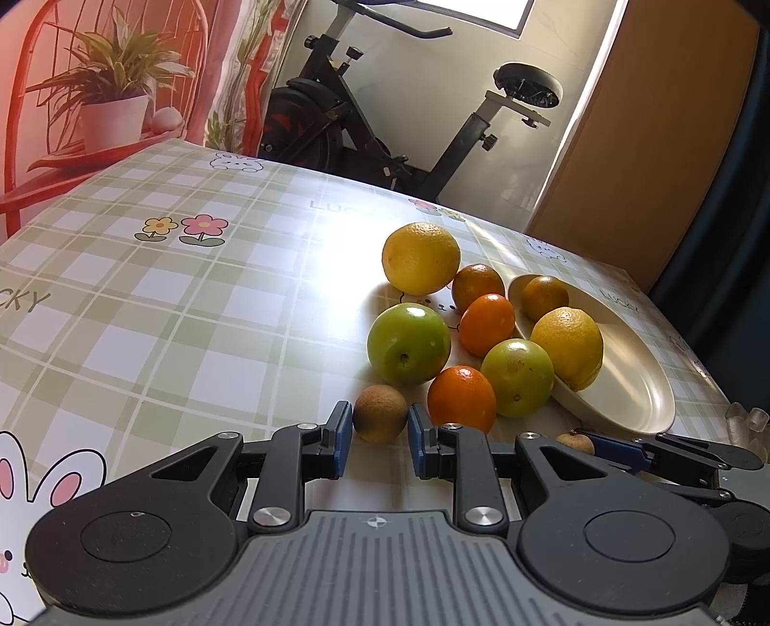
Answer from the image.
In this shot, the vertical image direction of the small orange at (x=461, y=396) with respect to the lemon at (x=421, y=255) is down.
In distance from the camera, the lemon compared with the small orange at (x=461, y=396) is farther.
